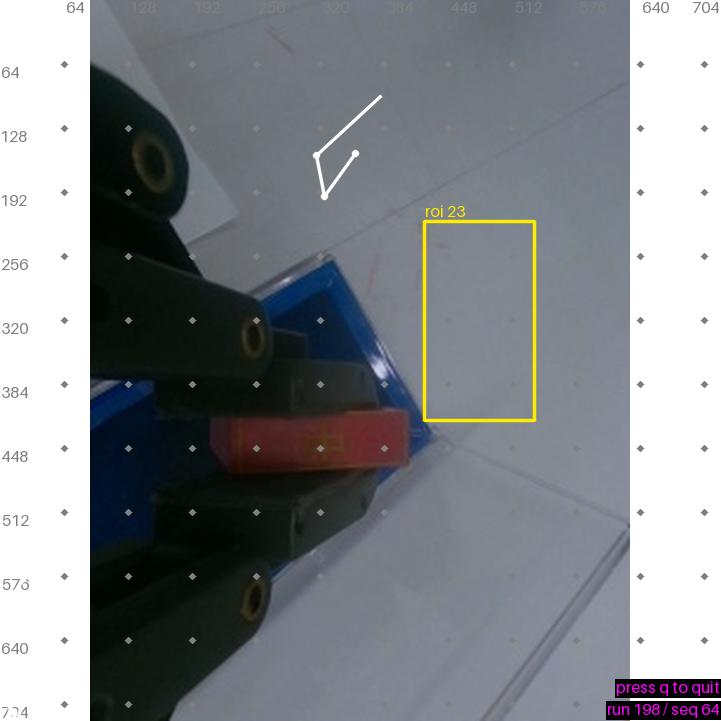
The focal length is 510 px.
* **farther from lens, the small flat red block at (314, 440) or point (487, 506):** Point (487, 506)
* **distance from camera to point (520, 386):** 25.7 centimeters
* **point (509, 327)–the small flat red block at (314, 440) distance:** 18.8 centimeters
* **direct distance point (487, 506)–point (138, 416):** 16.2 centimeters
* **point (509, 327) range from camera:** 25.8 centimeters
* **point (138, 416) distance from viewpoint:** 15.8 centimeters
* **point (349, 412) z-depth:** 9.5 centimeters
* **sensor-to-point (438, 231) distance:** 24.3 centimeters
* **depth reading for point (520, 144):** 27.5 centimeters
